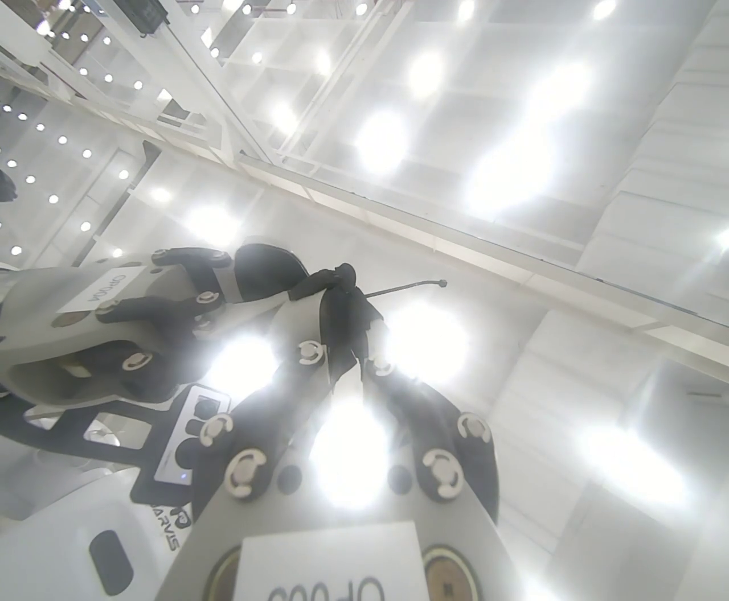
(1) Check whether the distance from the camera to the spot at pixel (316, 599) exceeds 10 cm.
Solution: no
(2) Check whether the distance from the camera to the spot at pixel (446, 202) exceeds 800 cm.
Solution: no
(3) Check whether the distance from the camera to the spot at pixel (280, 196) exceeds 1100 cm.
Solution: no
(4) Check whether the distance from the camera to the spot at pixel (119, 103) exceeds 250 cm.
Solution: yes
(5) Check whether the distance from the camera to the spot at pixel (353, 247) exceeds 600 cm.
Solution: no
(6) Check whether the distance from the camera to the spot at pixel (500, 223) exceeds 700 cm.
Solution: no
